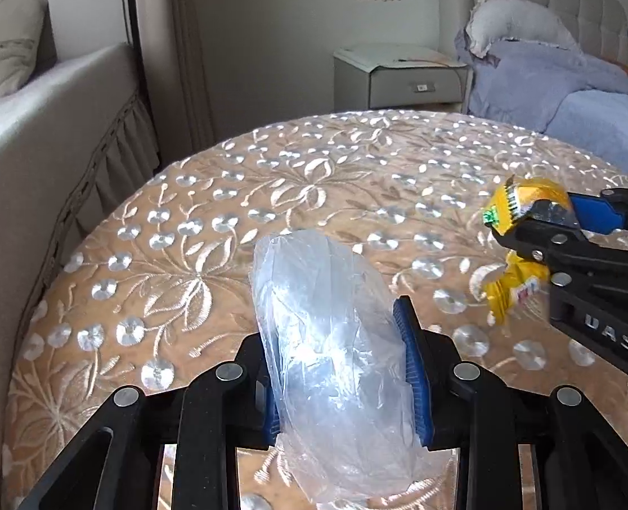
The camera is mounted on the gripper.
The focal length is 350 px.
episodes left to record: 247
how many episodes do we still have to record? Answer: 247 episodes
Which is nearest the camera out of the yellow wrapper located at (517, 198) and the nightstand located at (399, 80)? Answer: yellow wrapper
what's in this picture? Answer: Two black grippers with blue pads over a tan floral tablecloth, one at a crinkled clear plastic bag and the other at a yellow wrapper, with furniture behind.
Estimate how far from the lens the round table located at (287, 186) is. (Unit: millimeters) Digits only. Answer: 335
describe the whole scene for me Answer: A rounded table covered in a tan cloth with white embroidered flowers and shiny discs fills most of the view, with a clear plastic bag between gripper jaws in front. Another black gripper on the right has a yellow wrapper in its jaws. Behind the table are a grey upholstered seat on the left, a small cabinet with a drawer, and bluish-purple bedding on the right.
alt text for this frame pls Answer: Black gripper jaws with blue pads around a clear plastic bag, over a table with a floral cloth.
